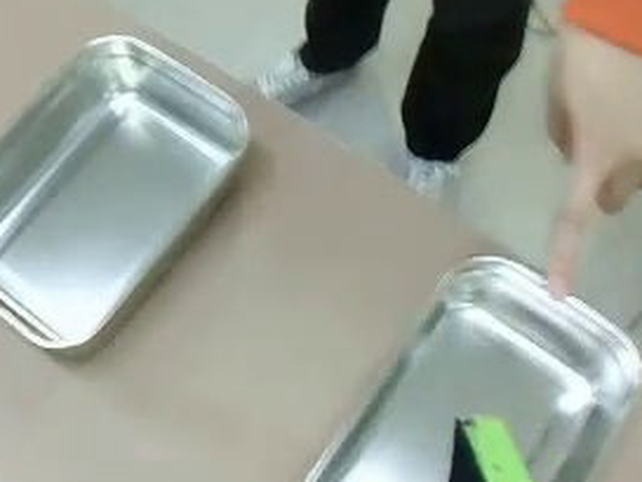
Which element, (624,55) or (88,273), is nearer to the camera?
(624,55)

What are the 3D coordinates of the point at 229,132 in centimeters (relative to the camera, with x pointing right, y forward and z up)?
(-5.6, 51.7, 6.7)

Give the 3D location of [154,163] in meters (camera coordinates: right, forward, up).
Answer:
(-0.106, 0.534, 0.050)

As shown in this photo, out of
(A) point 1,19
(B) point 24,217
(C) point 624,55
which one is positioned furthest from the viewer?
(A) point 1,19

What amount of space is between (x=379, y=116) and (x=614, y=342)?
1.15 meters

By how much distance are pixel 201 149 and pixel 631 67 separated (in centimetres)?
26.9

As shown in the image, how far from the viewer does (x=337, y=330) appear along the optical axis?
500 mm

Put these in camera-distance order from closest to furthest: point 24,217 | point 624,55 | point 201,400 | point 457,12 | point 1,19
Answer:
point 624,55 → point 201,400 → point 24,217 → point 1,19 → point 457,12

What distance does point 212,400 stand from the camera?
0.48 metres

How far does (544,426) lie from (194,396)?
8.17 inches

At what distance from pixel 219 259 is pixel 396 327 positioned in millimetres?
114

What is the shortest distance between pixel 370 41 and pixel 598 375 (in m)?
1.05

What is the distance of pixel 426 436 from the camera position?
47.8cm

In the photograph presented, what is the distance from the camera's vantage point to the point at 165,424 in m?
0.47

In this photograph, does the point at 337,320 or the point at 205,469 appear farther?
the point at 337,320

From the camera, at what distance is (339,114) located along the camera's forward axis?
1563mm

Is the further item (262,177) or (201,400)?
(262,177)

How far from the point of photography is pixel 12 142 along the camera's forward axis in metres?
0.49

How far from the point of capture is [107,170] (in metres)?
0.53

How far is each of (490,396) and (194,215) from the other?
0.20 metres

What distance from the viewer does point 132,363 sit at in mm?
485

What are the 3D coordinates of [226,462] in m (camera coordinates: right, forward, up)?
(-0.051, 0.468, -0.125)

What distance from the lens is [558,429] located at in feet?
1.59
